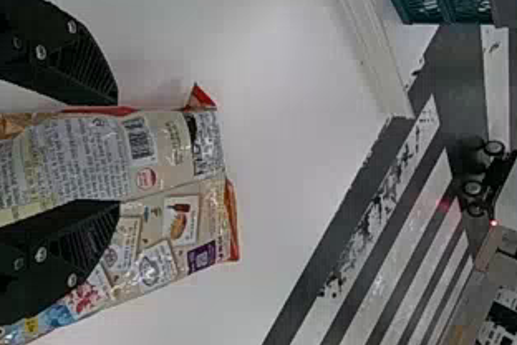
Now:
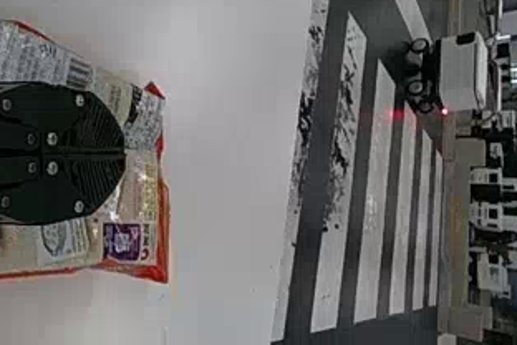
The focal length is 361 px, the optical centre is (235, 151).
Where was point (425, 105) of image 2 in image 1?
[475, 208]
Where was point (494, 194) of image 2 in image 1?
[515, 324]
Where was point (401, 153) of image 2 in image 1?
[431, 246]
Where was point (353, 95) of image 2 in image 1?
[404, 175]
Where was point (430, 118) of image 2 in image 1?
[475, 222]
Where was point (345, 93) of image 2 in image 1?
[396, 171]
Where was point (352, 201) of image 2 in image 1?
[359, 276]
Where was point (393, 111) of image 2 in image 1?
[439, 202]
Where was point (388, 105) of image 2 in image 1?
[436, 195]
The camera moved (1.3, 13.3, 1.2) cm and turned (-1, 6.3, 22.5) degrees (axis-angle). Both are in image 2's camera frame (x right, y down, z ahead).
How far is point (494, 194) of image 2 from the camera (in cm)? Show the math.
In image 1: (515, 324)
Lens distortion: small
Without the rotation = (515, 324) rotated by (1, -6.3, -22.5) degrees = (494, 201)
Parallax in y = 201 - 194 = 7 px, too small to triangulate
Depth by eye: about 759.5 cm
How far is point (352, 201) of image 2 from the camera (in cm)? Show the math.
In image 1: (359, 276)
Lens distortion: small
Without the rotation = (359, 276) rotated by (1, -6.3, -22.5) degrees = (352, 218)
Parallax in y = 218 - 201 = 17 px
Pixels from centre = 218 - 151 = 67 px
Depth = (focal length * move down - pixels from centre * move ahead) / parallax = (361 * 13.3 - 67 * 1.2) / 17 = (4801.3 - 80.4) / 17 = 4720.9 / 17 = 277.7 cm
